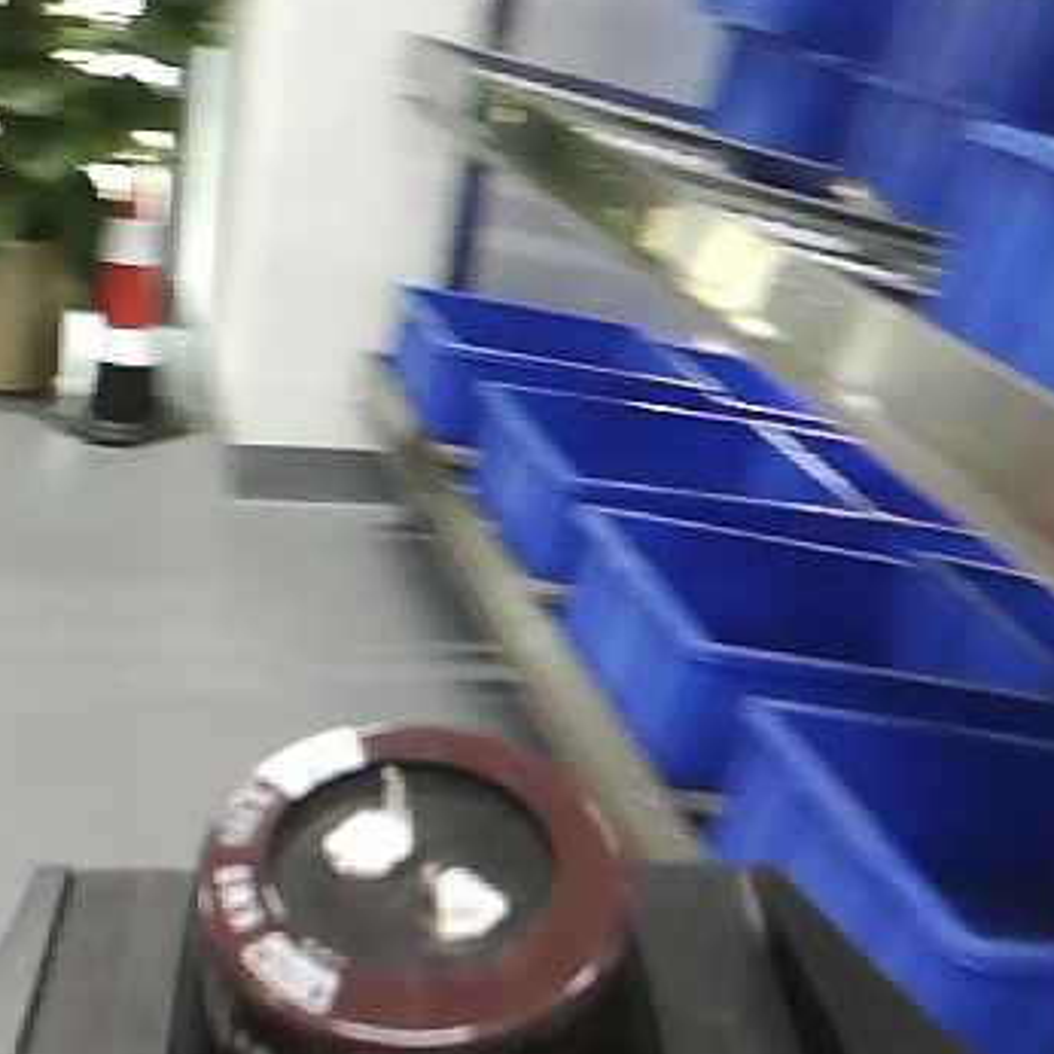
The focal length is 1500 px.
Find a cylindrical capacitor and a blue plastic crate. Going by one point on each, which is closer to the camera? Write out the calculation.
Cylindrical capacitor: at (409, 891), depth: about 11.2 cm
Blue plastic crate: at (443, 364), depth: about 214.9 cm
Comparison: 11.2 < 214.9
Closer: cylindrical capacitor
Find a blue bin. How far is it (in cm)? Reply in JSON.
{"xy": [827, 629], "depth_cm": 179.2}
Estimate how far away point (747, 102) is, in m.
2.14
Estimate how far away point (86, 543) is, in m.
2.48
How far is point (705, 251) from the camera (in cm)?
136.2
